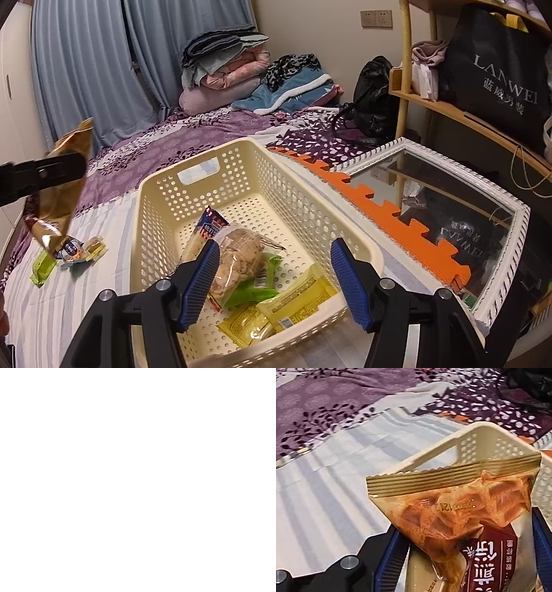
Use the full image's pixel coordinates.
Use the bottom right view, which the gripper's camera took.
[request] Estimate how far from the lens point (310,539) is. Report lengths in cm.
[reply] 36.3 cm
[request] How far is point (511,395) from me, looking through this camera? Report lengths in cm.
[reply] 77.7 cm
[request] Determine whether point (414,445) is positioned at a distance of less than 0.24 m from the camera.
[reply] no
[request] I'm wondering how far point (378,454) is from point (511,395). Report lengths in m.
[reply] 0.531 m
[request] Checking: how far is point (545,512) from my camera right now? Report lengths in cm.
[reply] 32.1 cm
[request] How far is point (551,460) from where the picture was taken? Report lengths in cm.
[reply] 27.7 cm
